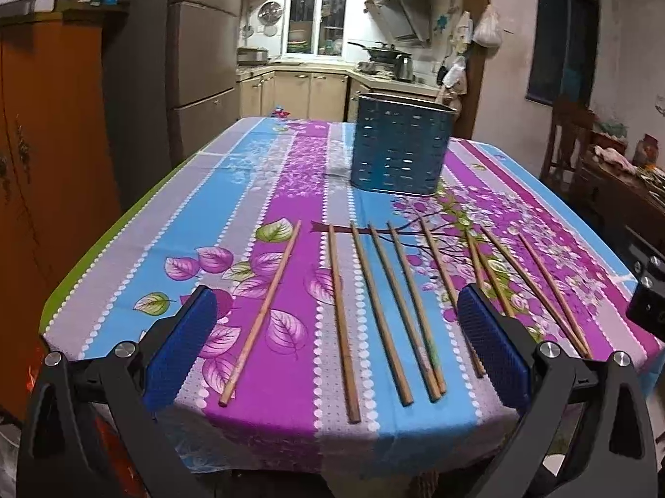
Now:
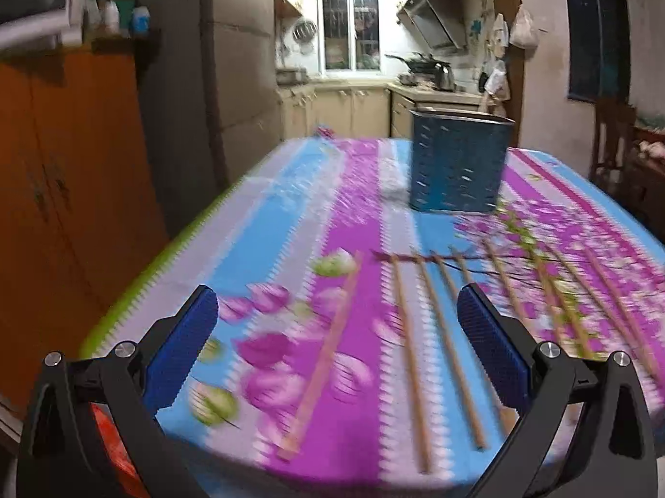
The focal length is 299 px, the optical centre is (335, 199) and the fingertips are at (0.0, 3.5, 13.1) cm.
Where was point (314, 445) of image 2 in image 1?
[249, 392]
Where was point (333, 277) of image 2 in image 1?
[274, 243]
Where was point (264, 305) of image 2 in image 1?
[210, 267]
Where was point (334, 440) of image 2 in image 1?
[270, 388]
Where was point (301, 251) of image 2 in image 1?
[247, 220]
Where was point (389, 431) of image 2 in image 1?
[322, 383]
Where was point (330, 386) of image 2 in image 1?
[267, 339]
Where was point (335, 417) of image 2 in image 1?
[271, 367]
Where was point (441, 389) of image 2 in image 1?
[369, 346]
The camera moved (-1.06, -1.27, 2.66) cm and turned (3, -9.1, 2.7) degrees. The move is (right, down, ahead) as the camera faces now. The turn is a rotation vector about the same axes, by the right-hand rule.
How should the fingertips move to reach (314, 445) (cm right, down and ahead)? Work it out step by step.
Match in image 1: (249, 392)
Lens distortion: too large to triangulate
Depth by eye ≈ 14.3 cm
Right of the camera ≈ -1.4 cm
Down from the camera ≈ 15.8 cm
Offset = (right, down, depth) - fingertips = (-1.4, 15.8, 14.3) - (0.0, 3.5, 13.1) = (-1.4, 12.3, 1.2) cm
Would closing now pinch that exact spot? no
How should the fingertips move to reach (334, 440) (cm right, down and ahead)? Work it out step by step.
Match in image 1: (270, 388)
Lens distortion: too large to triangulate
Depth by eye ≈ 14.7 cm
Right of the camera ≈ -0.1 cm
Down from the camera ≈ 15.6 cm
Offset = (right, down, depth) - fingertips = (-0.1, 15.6, 14.7) - (0.0, 3.5, 13.1) = (-0.1, 12.1, 1.6) cm
Would closing now pinch that exact spot? no
